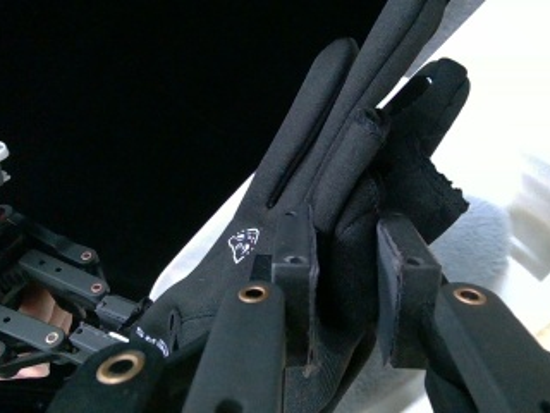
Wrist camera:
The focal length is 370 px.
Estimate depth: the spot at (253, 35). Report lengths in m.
0.824 m
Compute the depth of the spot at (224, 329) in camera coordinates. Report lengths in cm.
6.1 cm
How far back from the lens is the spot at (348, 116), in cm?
9.5 cm
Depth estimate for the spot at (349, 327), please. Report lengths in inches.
3.7 in
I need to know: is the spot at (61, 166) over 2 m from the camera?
no
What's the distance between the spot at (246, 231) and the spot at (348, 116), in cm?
6.4 cm
